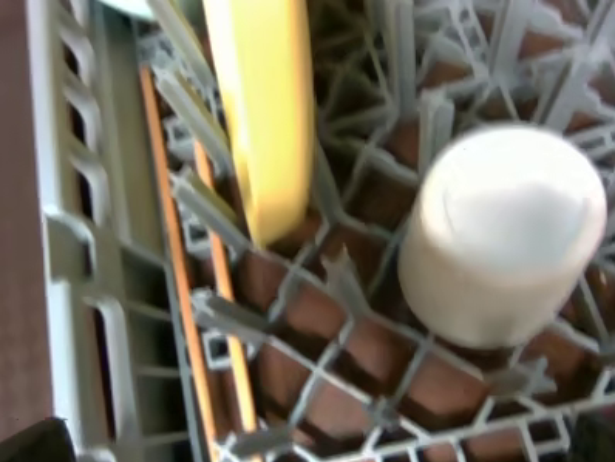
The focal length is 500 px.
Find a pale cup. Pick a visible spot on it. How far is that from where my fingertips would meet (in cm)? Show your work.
Where the fingertips would meet: pixel (309, 460), depth ~ 9.5 cm
Pale cup: pixel (499, 232), depth ~ 15.7 cm
Forward = object depth - fingertip depth = 15.7 - 9.5 = 6.2 cm
Right of the fingertips ~ 6.0 cm
Down from the fingertips ~ -4.9 cm
Total distance = sqrt(forward**2 + right**2 + down**2) = sqrt(6.2**2 + 6.0**2 + (-4.9)**2) = 9.9 cm
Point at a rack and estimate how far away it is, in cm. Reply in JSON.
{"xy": [74, 309], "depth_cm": 20.5}
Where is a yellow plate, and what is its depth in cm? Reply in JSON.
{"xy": [261, 107], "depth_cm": 13.3}
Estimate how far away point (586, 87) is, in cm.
26.3
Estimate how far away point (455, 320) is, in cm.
20.5
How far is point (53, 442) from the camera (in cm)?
8.8
